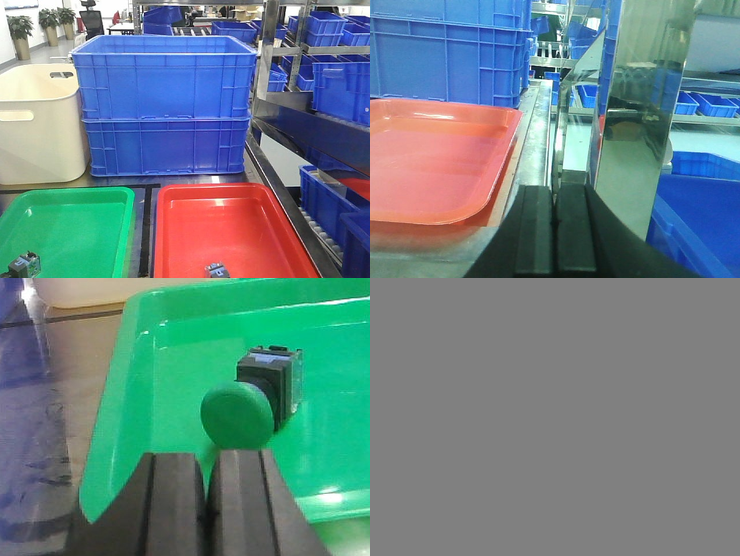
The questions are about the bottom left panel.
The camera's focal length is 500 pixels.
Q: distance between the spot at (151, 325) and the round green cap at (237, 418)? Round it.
0.21m
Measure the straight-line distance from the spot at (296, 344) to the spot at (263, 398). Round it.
0.16m
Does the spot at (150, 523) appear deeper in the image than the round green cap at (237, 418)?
no
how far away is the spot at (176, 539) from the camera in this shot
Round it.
0.08m
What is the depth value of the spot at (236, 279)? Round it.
0.46m
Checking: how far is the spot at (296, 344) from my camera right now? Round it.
0.39m
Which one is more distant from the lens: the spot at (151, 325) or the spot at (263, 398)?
the spot at (151, 325)
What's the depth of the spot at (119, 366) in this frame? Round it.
0.32m
